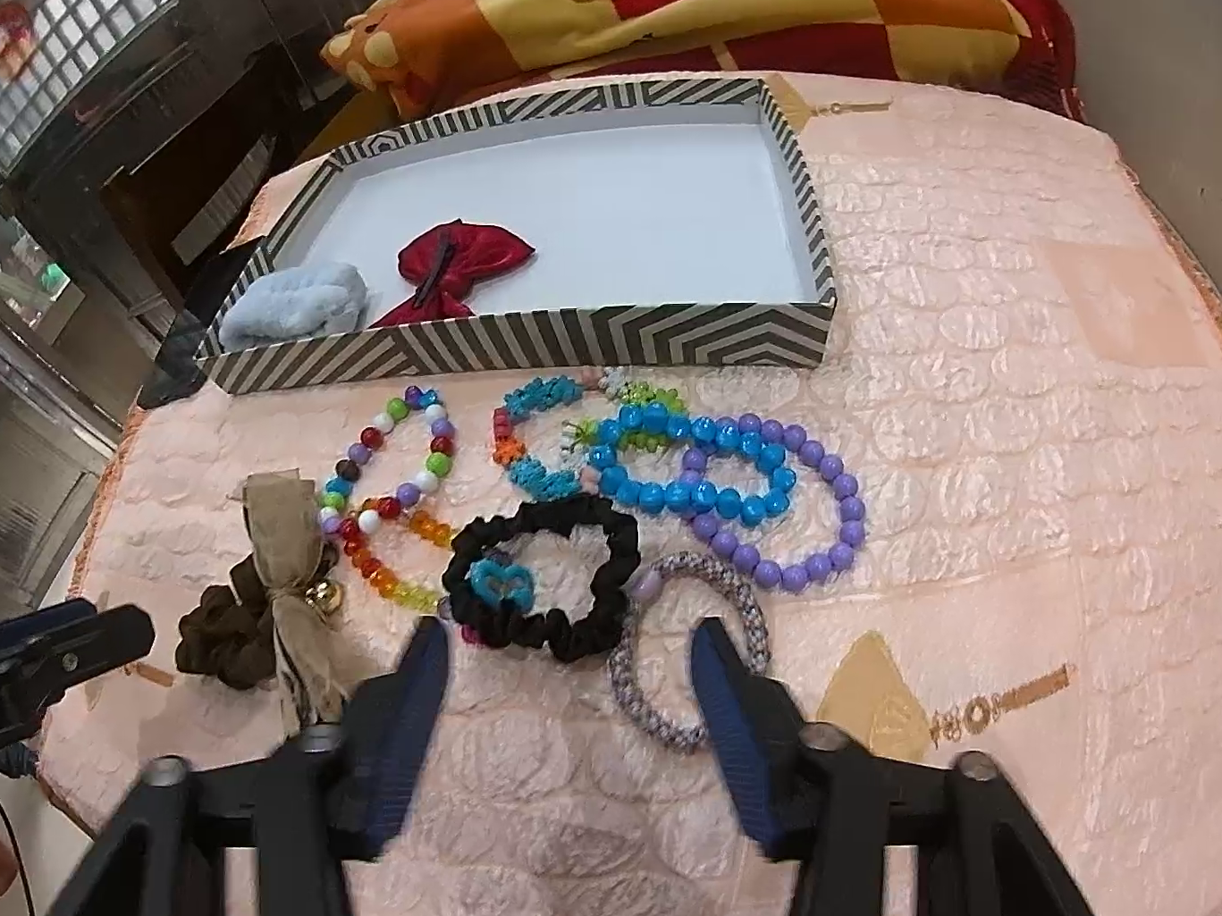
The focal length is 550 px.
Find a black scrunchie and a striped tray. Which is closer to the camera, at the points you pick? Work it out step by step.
Black scrunchie: at (502, 624), depth ≈ 17.0 cm
Striped tray: at (622, 333), depth ≈ 20.3 cm
Depths: 17.0 < 20.3
Answer: black scrunchie
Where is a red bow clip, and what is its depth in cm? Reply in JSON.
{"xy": [453, 257], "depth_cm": 26.4}
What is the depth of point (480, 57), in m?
0.328
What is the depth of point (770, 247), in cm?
23.7
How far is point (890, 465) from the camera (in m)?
0.178
